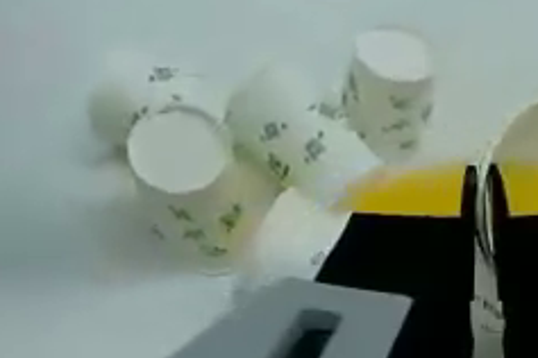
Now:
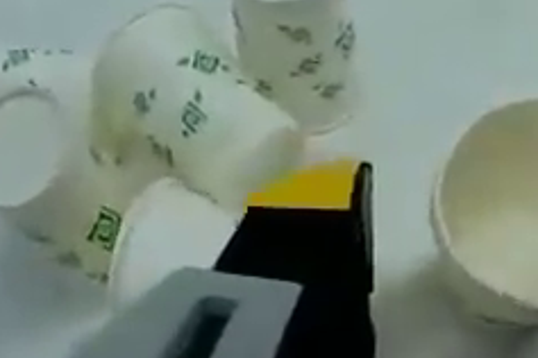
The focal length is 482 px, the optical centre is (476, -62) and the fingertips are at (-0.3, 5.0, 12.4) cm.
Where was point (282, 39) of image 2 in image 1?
[388, 105]
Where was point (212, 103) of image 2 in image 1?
[329, 141]
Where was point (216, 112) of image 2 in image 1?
[331, 148]
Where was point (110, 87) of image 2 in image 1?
[246, 114]
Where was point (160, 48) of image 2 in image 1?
[294, 94]
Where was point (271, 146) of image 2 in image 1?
[366, 178]
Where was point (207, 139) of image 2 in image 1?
[321, 165]
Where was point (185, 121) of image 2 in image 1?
[308, 150]
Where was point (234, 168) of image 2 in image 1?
[336, 188]
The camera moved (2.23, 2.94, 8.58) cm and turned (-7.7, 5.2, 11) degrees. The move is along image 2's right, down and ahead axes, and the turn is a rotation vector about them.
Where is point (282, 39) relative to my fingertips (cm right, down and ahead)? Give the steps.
Same point in image 1: (388, 105)
Lens distortion: too large to triangulate
Depth by eye ≈ 19.1 cm
Right of the camera ≈ -8.3 cm
Down from the camera ≈ 4.4 cm
Offset = (right, down, depth) - fingertips = (-8.3, 4.4, 19.1) - (-0.3, 5.0, 12.4) = (-8.0, -0.6, 6.7) cm
Is that point where the fingertips would close? no
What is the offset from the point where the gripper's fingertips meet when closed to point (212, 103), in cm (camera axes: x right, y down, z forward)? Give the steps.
Same point in image 1: (329, 141)
Lens distortion: too large to triangulate
Depth by eye ≈ 16.3 cm
Right of the camera ≈ -10.5 cm
Down from the camera ≈ 6.6 cm
Offset = (right, down, depth) - fingertips = (-10.5, 6.6, 16.3) - (-0.3, 5.0, 12.4) = (-10.2, 1.6, 3.9) cm
Is that point where the fingertips would close? no
